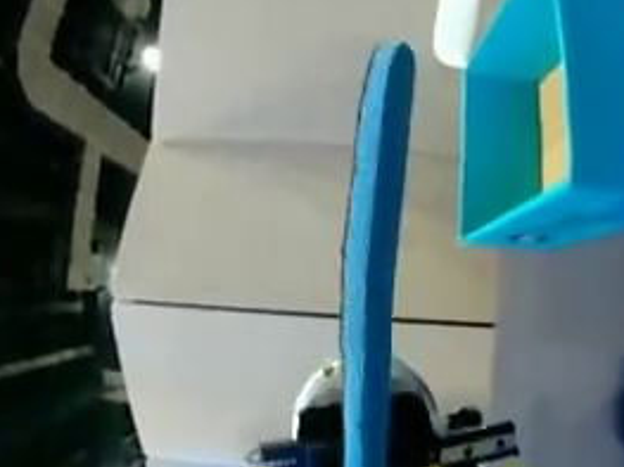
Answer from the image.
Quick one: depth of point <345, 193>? About 1.88m.
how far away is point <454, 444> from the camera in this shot Approximately 0.21m.
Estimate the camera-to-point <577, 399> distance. Roughly 0.56m from the viewpoint.
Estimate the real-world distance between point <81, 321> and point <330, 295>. Best guess: 4.88m.
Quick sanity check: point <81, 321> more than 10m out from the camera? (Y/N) N
